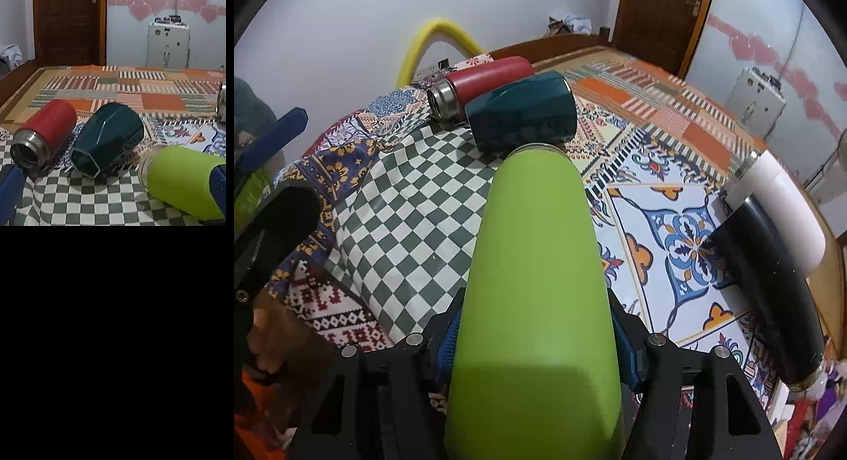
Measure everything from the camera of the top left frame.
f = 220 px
(1) Tell me how wide the dark teal cup located at 105,140 is.
Solution: 7.0 centimeters
(2) The dark teal cup located at 105,140, length end to end?
Solution: 10.1 centimeters
